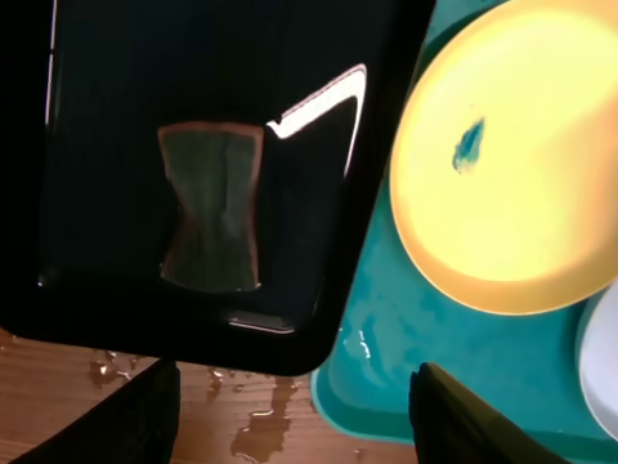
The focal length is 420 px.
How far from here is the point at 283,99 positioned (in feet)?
0.765

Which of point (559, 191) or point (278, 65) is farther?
point (559, 191)

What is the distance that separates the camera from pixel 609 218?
27.3cm

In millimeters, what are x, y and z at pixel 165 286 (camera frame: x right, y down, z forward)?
(-89, 34, 256)

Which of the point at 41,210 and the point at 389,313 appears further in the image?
the point at 389,313

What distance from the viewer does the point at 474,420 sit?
0.067 meters

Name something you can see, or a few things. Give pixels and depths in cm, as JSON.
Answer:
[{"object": "sponge", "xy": [210, 205], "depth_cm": 22.1}]

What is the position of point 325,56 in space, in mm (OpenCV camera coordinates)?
(9, -96, 229)

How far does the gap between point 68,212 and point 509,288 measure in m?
0.278

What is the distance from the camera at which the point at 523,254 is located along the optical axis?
277 millimetres

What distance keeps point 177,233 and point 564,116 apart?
0.781 ft

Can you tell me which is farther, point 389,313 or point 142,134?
point 389,313

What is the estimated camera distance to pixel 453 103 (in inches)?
9.54

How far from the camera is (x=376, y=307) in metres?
0.281

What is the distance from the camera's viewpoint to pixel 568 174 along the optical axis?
0.864 feet

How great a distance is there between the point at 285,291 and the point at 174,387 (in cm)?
17.7

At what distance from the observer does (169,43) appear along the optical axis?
218mm

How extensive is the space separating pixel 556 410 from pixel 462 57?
0.274m
